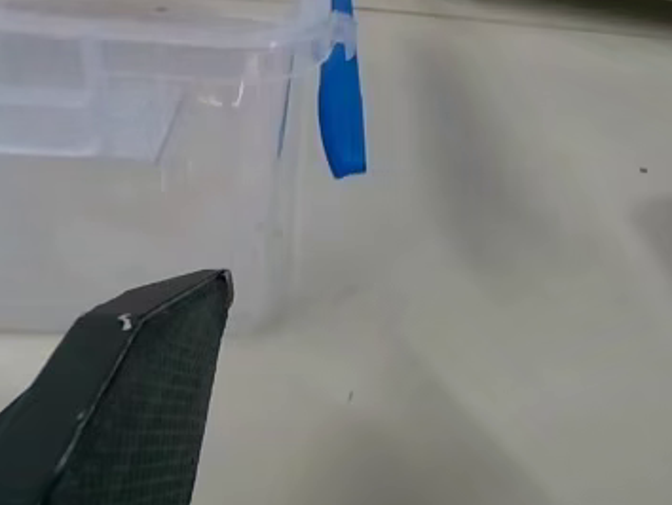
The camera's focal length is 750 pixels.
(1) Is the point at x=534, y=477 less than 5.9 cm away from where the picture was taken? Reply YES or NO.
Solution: NO.
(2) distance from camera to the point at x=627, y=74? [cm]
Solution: Around 30.0 cm.
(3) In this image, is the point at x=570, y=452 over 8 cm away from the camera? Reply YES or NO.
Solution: YES.
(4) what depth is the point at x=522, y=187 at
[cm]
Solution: Around 22.0 cm.
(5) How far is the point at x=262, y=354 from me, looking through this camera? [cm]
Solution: Around 16.0 cm.
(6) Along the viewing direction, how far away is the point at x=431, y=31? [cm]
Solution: Around 32.4 cm.
